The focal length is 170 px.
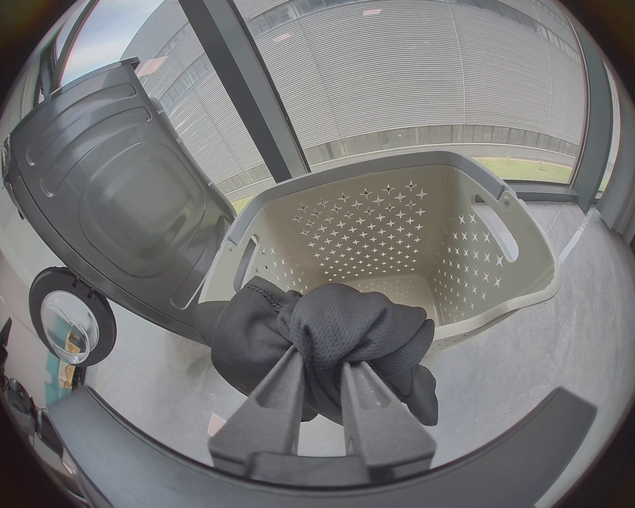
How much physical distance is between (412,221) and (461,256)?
4.57 inches

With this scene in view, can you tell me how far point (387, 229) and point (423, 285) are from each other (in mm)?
217

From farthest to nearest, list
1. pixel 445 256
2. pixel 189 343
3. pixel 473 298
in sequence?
pixel 189 343
pixel 445 256
pixel 473 298

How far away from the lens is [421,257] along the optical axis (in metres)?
0.387

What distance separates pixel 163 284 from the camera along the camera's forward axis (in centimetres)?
29.4

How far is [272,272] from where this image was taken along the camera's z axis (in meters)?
0.328

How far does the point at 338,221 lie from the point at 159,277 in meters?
0.405

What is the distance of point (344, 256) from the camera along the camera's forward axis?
426 mm

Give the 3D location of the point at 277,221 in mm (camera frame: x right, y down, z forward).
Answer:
(-80, -65, 332)

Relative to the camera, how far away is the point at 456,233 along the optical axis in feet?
0.829

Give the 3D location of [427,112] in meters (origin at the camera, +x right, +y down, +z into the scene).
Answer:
(0.352, -0.457, 0.393)

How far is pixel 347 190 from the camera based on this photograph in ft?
0.950

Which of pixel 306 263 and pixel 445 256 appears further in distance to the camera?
pixel 306 263

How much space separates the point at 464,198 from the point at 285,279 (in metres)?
0.365

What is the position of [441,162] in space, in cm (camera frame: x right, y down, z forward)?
(19.4, -14.5, 21.4)

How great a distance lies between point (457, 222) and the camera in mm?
244

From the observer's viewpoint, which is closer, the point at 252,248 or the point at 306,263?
the point at 252,248

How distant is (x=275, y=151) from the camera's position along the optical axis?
0.469 metres

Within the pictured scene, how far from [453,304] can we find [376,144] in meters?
0.565

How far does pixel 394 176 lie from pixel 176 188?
47.8 centimetres

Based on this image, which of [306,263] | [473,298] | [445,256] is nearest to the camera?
[473,298]

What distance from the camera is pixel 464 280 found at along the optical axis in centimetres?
24.5
